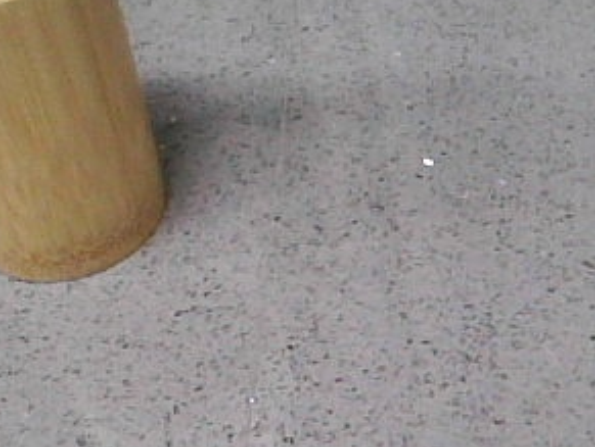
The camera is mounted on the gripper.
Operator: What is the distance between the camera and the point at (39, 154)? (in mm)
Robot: Approximately 336 millimeters.
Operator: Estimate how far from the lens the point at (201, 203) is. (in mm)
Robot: Roughly 411 millimeters from the viewpoint.
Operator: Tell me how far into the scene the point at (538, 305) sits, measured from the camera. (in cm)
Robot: 36.6 centimeters.
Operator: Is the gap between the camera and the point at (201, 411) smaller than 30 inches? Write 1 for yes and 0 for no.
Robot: 1
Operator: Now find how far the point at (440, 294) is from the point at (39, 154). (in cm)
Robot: Close to 15.1 centimeters.
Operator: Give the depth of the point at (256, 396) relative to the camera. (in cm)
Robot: 34.9 centimeters.
